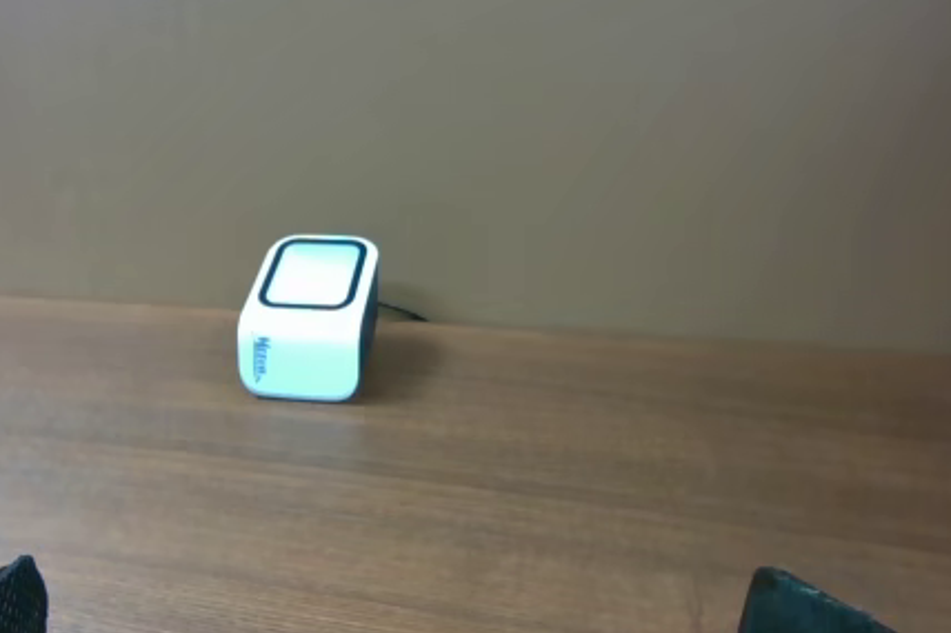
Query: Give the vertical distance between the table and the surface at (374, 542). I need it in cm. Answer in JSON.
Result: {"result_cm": 0.0}
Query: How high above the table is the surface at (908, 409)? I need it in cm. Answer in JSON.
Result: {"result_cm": 0.0}
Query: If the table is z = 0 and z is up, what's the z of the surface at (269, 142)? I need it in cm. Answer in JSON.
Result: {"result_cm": 15.5}
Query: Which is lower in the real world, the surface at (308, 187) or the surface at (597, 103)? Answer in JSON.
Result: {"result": "surface at (308, 187)"}
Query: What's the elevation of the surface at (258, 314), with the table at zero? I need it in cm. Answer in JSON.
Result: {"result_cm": 6.0}
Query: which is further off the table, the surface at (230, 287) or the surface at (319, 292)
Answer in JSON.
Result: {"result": "surface at (319, 292)"}
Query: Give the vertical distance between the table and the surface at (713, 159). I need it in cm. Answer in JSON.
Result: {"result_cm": 14.8}
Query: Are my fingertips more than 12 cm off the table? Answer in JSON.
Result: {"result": true}
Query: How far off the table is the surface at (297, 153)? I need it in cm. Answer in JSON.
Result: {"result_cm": 14.6}
